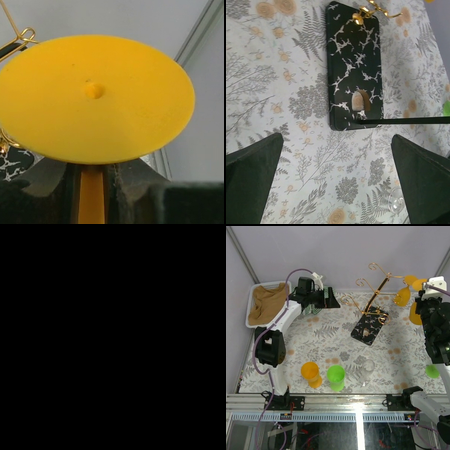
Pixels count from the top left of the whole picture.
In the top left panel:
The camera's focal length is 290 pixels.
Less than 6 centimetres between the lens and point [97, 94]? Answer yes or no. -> no
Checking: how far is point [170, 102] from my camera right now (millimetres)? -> 102 millimetres or so.
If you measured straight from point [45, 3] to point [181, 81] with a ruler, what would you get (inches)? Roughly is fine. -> roughly 22 inches
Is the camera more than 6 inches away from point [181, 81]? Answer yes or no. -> no
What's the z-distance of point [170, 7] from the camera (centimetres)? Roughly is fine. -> That's 63 centimetres.
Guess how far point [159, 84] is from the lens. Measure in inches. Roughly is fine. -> The camera is 4 inches from point [159, 84].
